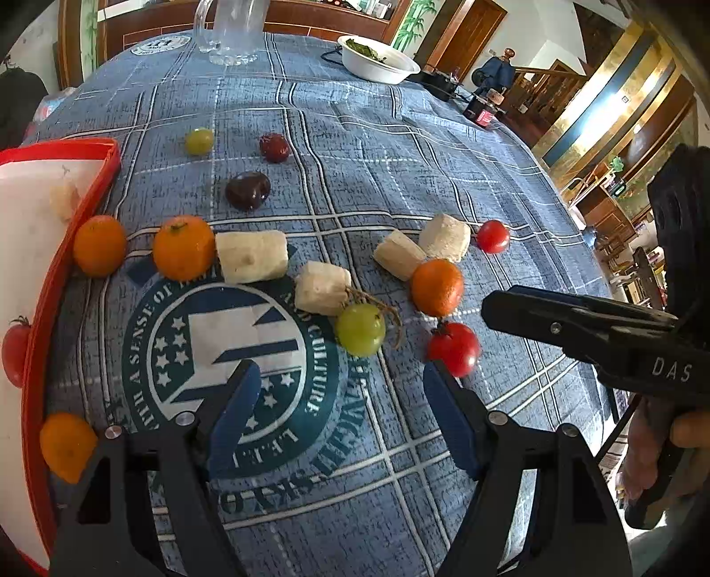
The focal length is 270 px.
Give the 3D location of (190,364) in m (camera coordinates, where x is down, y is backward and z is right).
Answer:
(0.036, -0.117, -0.075)

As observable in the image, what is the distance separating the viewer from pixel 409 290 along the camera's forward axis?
0.177 metres

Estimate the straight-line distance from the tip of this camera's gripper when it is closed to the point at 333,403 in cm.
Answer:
2.3

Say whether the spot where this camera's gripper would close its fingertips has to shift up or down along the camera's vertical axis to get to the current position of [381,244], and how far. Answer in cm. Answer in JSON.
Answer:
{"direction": "up", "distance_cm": 6.4}

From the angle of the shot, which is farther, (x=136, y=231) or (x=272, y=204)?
(x=272, y=204)

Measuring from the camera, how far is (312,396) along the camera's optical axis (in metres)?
0.131

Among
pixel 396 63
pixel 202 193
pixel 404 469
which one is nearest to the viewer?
pixel 404 469

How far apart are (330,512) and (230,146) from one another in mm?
263

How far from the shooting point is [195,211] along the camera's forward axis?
15.4 cm

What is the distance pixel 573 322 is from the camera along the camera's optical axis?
0.080 m

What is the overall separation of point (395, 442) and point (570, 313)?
0.109m

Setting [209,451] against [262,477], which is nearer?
[209,451]

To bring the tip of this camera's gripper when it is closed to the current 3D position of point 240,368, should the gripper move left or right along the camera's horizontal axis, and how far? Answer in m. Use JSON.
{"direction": "left", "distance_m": 0.040}

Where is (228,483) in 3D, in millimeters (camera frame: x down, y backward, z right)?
(90, -97, -53)

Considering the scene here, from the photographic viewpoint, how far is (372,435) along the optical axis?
130 mm

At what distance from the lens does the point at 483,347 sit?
177mm

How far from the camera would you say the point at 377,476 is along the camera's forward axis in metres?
0.119

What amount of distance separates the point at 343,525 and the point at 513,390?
15.1 centimetres

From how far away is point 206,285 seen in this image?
138 mm

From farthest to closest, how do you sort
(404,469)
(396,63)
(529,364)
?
1. (396,63)
2. (529,364)
3. (404,469)

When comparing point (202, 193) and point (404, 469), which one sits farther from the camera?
point (202, 193)

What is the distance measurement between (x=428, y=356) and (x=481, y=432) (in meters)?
0.087

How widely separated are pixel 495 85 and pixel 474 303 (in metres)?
3.366

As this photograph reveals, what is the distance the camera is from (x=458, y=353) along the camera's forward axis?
0.460 feet

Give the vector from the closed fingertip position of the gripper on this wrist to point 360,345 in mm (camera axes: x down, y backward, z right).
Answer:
(-8, -3, 10)

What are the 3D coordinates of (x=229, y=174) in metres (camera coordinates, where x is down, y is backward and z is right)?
(-0.085, -0.175, -0.082)

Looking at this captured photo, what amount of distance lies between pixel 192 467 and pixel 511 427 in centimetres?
9.2
